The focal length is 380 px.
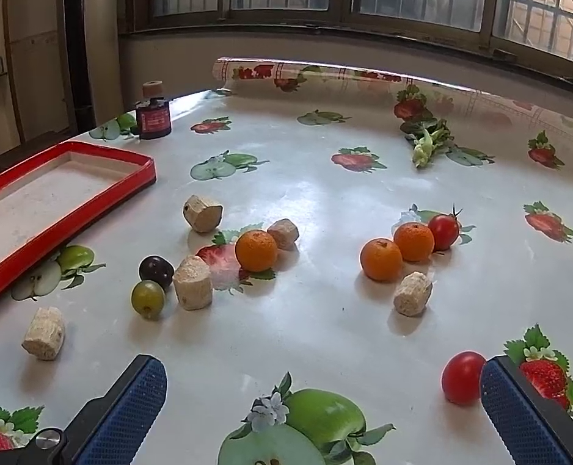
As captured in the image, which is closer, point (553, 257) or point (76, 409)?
point (76, 409)

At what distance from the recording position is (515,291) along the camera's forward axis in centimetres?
28.3

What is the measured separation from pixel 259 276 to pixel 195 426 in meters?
0.137

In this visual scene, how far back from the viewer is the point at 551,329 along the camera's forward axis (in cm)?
24.4

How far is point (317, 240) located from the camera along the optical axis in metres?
0.345

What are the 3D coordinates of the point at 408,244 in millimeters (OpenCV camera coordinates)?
(103, 10, 308)

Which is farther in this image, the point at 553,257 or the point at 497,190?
the point at 497,190

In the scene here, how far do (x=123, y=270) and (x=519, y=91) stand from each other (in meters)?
1.363

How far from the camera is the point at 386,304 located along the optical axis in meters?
0.277

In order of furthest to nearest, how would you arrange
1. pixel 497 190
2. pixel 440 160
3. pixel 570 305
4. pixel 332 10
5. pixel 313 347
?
1. pixel 332 10
2. pixel 440 160
3. pixel 497 190
4. pixel 570 305
5. pixel 313 347

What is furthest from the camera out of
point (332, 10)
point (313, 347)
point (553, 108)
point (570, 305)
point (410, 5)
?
point (332, 10)

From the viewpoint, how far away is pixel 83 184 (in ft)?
1.439

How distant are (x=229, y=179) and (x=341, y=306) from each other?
0.237 m

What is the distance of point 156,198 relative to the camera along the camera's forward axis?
1.353 ft

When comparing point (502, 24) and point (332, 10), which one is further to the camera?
point (332, 10)

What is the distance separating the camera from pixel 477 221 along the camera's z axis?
14.86 inches

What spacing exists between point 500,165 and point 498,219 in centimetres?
19.0

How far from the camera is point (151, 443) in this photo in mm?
181

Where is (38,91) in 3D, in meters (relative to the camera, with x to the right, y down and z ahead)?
(-1.544, -0.871, 1.829)

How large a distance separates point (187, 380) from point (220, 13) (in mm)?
1962

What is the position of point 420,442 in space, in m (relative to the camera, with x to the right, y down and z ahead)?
(0.075, 0.121, 0.181)

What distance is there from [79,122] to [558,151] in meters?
2.236

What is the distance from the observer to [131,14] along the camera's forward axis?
188.6cm
